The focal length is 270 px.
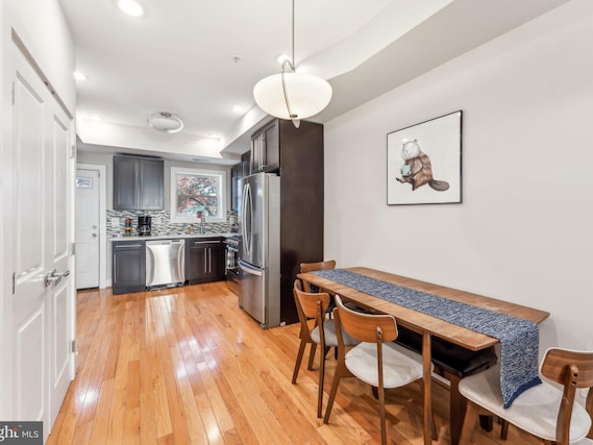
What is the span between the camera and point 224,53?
2498 mm

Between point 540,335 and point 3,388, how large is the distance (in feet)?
8.86

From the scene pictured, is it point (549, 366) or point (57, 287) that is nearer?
point (549, 366)

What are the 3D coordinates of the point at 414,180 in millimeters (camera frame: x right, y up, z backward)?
(1067, 376, -2400)

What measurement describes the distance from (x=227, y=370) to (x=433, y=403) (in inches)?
64.9

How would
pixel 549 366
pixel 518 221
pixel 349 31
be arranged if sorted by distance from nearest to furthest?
1. pixel 549 366
2. pixel 518 221
3. pixel 349 31

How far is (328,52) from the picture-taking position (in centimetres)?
236

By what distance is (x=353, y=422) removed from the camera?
5.74 feet

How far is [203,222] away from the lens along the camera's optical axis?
5.92 metres

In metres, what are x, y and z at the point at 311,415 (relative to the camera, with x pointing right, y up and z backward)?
(0.10, -1.30, -1.82)

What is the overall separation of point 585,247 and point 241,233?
3296 mm

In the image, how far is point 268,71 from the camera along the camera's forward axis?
2.77 meters

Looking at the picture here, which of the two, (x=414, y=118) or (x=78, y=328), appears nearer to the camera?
(x=414, y=118)

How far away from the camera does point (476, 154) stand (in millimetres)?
1953

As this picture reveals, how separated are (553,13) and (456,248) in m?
1.55

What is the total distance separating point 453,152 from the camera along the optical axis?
2.08 m

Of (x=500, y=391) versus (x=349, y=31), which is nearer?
(x=500, y=391)

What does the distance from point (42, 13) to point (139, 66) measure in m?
1.24

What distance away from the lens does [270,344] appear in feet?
9.32

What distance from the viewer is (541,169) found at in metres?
1.62

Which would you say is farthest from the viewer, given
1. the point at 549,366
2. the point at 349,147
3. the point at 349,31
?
the point at 349,147

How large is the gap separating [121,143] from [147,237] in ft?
5.43

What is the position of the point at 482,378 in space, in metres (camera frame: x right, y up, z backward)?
(1.00, -0.84, -1.41)
